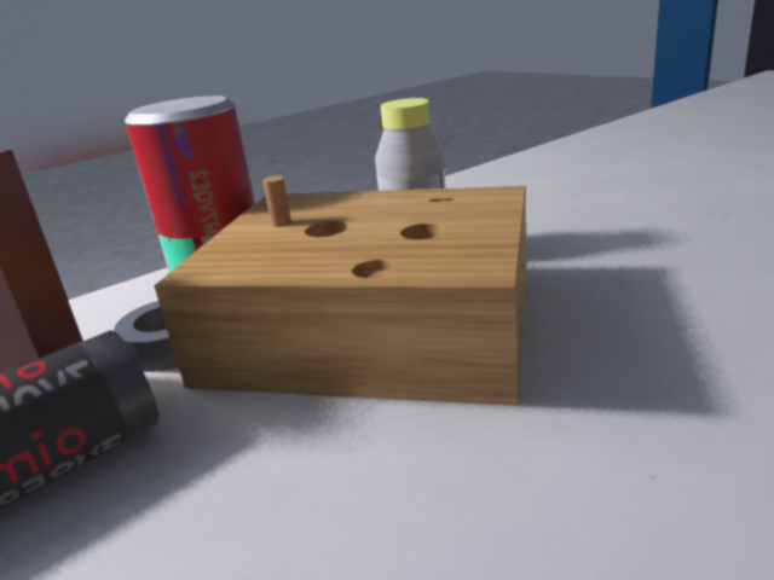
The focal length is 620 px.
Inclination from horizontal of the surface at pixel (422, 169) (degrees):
90
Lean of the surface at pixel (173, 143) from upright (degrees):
0
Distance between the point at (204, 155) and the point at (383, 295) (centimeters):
16.9
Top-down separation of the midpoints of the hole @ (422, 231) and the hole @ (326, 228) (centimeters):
5.4
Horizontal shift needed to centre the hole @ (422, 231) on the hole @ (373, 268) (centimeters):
4.8
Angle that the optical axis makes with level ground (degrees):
26
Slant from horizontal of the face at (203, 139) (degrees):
90
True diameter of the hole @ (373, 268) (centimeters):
2.0
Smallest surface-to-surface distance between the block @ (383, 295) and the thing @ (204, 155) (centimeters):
0.8
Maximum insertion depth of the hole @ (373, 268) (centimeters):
0.5
